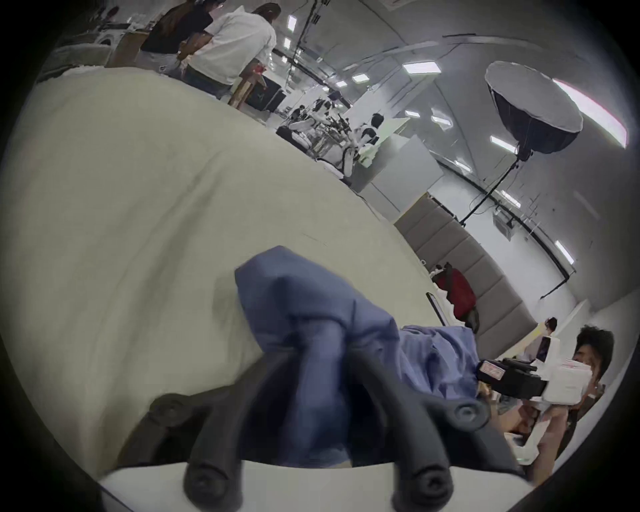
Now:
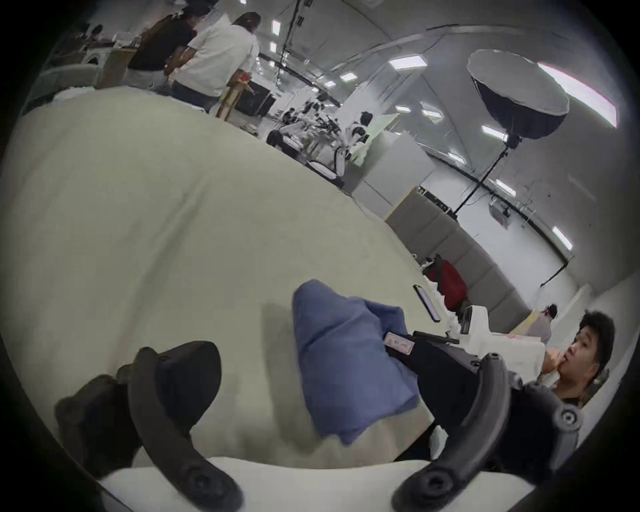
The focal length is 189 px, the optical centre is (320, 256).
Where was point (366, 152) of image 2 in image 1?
[374, 154]
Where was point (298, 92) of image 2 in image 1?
[308, 90]
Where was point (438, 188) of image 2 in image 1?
[444, 195]
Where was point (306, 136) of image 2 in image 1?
[314, 134]
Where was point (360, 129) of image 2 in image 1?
[370, 131]
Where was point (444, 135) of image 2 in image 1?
[452, 143]
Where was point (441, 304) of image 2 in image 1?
[451, 313]
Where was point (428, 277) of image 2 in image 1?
[438, 285]
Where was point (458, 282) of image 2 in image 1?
[467, 291]
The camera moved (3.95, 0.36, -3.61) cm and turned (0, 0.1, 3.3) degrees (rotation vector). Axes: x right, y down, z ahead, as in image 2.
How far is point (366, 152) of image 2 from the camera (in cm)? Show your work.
Match in image 1: (374, 154)
Lens distortion: too large to triangulate
Estimated depth ≈ 334.5 cm
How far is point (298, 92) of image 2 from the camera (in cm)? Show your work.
Match in image 1: (308, 90)
Lens distortion: too large to triangulate
Estimated depth ≈ 494.6 cm
